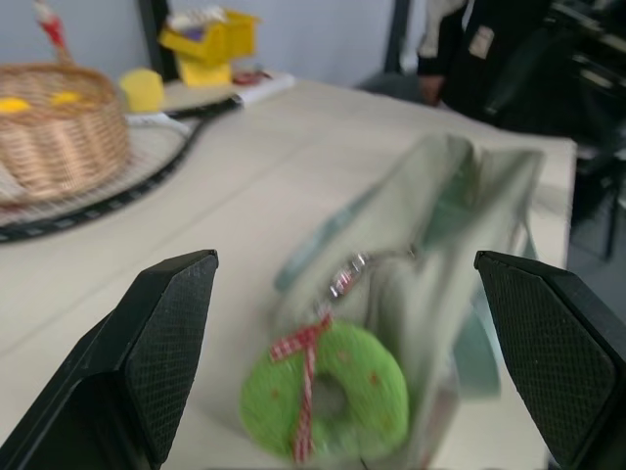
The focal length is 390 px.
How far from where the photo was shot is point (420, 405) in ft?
0.470

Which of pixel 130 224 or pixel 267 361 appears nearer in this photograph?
pixel 267 361

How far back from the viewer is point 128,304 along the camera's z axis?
70 millimetres

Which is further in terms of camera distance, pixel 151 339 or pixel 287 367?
pixel 287 367

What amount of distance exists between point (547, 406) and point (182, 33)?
863 millimetres

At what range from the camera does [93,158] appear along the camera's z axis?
44.3 cm

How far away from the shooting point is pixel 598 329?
6.2 cm

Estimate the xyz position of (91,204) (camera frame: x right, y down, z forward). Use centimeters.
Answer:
(-24.5, -4.0, 42.7)

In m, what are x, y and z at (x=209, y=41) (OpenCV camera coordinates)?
(-0.195, -0.378, 0.730)

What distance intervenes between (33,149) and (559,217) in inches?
24.26

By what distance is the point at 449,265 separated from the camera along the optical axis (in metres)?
0.169

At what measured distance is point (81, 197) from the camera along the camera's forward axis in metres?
0.453

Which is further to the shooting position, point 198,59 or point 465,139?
point 198,59

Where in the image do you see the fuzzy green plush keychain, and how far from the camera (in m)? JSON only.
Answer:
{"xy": [327, 403], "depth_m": 0.154}

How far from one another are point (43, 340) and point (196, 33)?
654mm

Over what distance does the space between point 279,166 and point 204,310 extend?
1.526ft

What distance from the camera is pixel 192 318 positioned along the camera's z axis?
83 mm

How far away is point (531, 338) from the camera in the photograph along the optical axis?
0.078 metres
